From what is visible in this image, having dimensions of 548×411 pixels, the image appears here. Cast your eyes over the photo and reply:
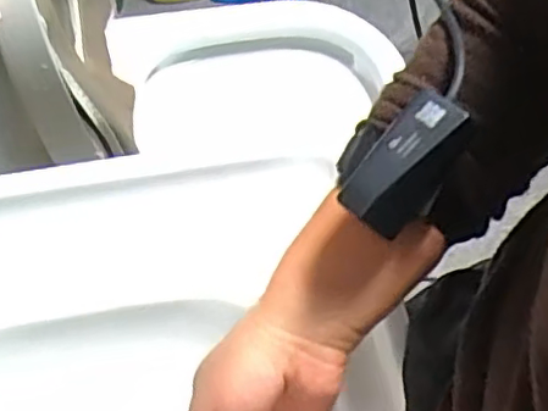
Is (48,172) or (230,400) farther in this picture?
(48,172)

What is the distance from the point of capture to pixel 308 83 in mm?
1178

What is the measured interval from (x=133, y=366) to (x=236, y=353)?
0.178 metres

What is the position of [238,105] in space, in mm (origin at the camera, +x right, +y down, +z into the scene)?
(-58, -164, 1195)

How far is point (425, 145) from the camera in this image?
0.334 m

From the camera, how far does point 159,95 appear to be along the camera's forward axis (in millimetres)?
1167

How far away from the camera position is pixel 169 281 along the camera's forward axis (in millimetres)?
510

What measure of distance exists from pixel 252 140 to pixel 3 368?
0.768 m

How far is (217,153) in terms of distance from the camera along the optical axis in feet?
4.012

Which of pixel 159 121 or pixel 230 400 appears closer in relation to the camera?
pixel 230 400

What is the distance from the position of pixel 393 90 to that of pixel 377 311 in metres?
0.115

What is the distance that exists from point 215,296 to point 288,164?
10.7 cm

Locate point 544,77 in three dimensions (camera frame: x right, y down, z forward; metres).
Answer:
(0.132, -0.063, 0.357)

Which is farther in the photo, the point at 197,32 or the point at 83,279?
the point at 197,32

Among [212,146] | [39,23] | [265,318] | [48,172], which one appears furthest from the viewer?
[212,146]

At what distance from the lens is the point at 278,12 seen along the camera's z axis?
112.2cm

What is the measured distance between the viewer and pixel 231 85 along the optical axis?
1.180m

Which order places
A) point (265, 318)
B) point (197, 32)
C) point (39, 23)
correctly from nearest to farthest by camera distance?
point (265, 318), point (39, 23), point (197, 32)

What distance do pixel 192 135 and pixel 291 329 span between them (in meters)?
0.867

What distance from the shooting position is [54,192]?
19.58 inches

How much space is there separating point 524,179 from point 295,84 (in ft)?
2.681

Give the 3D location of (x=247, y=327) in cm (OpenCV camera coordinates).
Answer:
(-1.4, 6.3, 38.2)

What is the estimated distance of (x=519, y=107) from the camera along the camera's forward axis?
14.31 inches
